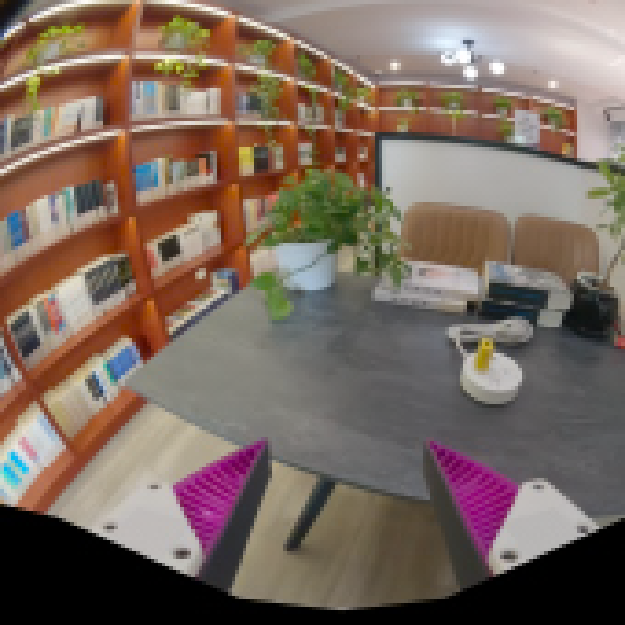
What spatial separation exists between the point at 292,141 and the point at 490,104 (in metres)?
3.32

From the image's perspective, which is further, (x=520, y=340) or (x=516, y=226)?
(x=516, y=226)

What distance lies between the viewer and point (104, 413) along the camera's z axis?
55.24 inches

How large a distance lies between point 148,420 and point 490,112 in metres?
5.35

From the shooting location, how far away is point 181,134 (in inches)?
67.78

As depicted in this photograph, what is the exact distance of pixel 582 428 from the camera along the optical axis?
12.70 inches

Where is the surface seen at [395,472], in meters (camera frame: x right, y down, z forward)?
(0.095, 0.190, 0.339)

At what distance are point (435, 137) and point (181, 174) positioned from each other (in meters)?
1.46

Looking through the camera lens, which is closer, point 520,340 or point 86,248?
point 520,340

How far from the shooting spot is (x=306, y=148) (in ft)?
9.35

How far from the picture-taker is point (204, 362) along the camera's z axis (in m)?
0.57

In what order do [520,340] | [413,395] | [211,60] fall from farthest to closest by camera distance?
1. [211,60]
2. [520,340]
3. [413,395]

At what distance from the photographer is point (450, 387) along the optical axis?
0.45 m

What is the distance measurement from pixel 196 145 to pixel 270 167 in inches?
29.63

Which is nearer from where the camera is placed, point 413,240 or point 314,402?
point 314,402

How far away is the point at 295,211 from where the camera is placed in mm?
678

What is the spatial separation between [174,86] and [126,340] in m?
1.50

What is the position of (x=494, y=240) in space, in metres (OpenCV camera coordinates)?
(0.647, -0.264, 1.005)

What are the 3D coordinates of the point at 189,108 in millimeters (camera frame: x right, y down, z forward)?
(-785, -1241, 1562)

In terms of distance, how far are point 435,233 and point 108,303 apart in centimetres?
154.8

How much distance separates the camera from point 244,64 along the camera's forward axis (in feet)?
5.59

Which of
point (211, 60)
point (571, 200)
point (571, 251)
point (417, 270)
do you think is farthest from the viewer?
point (211, 60)

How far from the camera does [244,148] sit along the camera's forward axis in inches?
84.27
